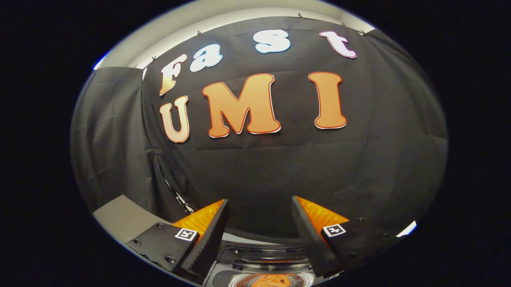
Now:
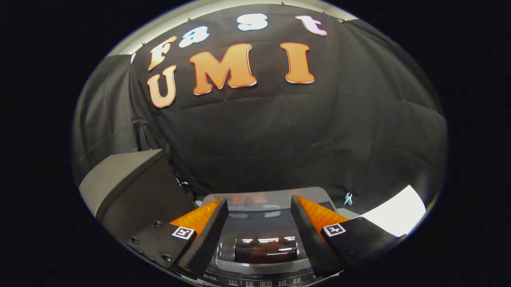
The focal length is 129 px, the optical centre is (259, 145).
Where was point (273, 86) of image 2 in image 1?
[299, 132]
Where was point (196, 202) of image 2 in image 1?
hidden
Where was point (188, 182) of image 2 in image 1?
hidden
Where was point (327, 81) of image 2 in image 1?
[359, 124]
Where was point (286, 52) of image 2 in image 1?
[315, 86]
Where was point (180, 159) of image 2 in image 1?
[196, 194]
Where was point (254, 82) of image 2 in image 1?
[278, 128]
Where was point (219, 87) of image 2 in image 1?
[238, 131]
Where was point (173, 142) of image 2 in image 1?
[188, 176]
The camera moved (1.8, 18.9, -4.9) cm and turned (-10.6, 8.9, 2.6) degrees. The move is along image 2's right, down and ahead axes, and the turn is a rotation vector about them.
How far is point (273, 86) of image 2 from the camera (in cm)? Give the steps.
In image 1: (299, 132)
Lens distortion: too large to triangulate
Depth by eye ≈ 62.9 cm
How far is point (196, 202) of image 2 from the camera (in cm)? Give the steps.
In image 1: hidden, so can't triangulate
Depth by eye ≈ 112.9 cm
